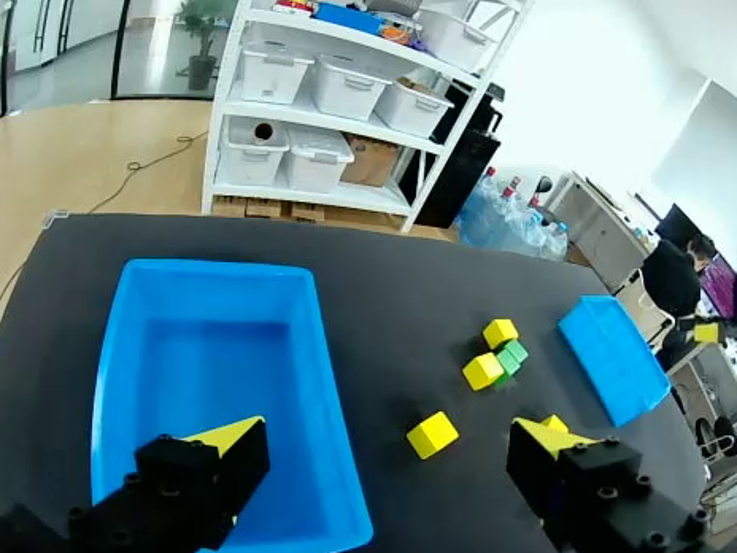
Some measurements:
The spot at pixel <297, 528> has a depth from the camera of 8 in.
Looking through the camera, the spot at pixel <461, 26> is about 44 in away.
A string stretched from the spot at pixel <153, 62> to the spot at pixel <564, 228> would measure 134 in.
